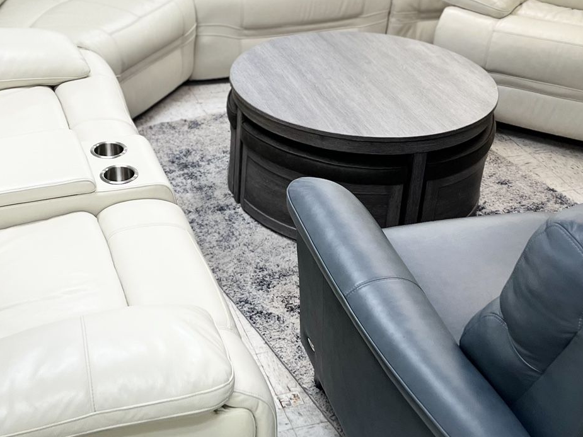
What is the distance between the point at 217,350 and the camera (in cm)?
162

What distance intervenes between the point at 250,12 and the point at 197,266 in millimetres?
1923

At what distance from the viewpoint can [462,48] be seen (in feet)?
11.5

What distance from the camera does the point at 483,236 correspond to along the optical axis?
2144mm

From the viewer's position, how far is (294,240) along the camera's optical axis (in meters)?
2.84

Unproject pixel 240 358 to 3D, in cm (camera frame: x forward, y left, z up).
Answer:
(176, 10, -27)

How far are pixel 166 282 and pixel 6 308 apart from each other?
337 millimetres

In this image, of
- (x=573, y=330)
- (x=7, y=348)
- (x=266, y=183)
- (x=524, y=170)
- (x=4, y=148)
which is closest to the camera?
(x=573, y=330)

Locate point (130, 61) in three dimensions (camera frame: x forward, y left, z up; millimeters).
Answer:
(3251, 594, 578)

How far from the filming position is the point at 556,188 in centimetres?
326

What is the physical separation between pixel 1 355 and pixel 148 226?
65 centimetres

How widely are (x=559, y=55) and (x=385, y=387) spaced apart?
206cm

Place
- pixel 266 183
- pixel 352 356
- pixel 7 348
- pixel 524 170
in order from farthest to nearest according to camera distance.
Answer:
1. pixel 524 170
2. pixel 266 183
3. pixel 352 356
4. pixel 7 348

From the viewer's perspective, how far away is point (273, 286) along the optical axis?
8.64 feet

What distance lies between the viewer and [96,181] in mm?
2239

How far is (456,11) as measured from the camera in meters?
3.57

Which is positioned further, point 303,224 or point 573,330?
point 303,224

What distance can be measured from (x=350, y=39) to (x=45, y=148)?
4.36 feet

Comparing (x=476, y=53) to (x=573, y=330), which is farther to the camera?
(x=476, y=53)

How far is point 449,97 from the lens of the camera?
2823mm

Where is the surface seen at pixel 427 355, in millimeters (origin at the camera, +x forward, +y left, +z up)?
(1564, -229, -230)

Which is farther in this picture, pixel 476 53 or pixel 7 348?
pixel 476 53

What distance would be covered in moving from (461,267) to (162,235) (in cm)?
69
